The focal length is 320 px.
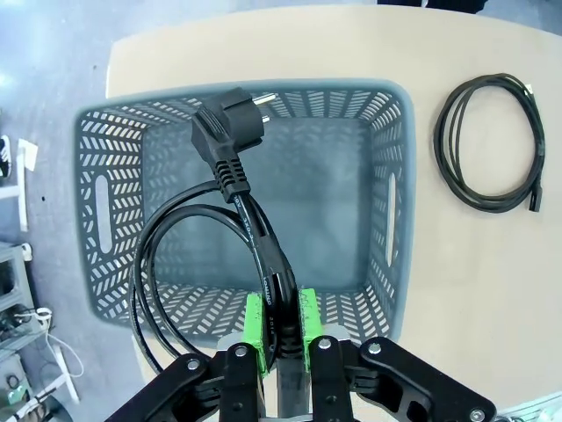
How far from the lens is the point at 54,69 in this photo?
1348mm

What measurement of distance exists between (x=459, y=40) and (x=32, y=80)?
2128 mm

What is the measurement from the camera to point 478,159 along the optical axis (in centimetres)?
32.3

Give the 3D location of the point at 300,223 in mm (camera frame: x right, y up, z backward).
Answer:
(23, -10, -363)

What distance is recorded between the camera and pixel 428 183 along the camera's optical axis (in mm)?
337

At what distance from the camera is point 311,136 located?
344mm

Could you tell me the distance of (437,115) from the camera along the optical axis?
0.323 m

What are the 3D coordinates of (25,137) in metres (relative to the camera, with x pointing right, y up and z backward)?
(-1.559, 0.473, -1.446)

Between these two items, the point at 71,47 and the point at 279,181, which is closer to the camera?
the point at 279,181

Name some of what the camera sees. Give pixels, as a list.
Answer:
- clamped cable (255, 236)

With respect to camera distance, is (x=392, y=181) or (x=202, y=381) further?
(x=392, y=181)

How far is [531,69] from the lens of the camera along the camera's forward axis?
288mm

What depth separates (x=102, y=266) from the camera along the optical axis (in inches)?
11.91

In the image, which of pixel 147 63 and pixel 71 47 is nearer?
pixel 147 63

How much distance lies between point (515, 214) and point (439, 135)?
5.87 inches

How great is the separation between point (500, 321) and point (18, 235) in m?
2.343

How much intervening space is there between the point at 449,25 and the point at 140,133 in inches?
16.00

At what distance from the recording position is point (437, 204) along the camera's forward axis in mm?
340
